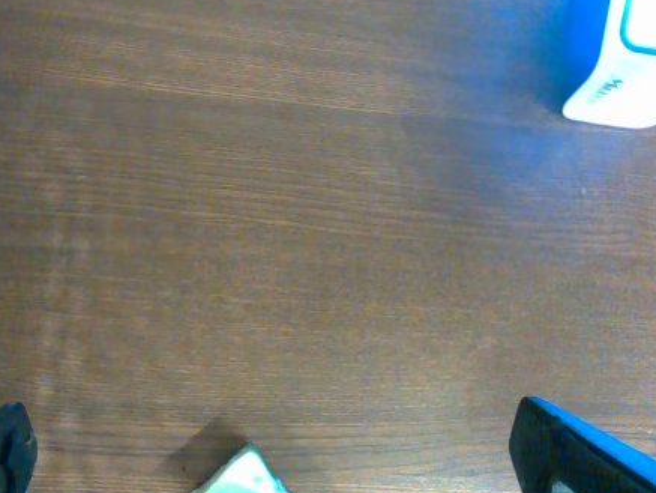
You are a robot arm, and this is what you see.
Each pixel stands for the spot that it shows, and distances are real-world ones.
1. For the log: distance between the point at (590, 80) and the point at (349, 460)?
34 centimeters.
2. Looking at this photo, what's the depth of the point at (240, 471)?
30 centimeters.
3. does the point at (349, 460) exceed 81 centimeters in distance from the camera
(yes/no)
No.
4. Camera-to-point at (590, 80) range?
40 centimeters.
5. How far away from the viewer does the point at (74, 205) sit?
34 centimeters.
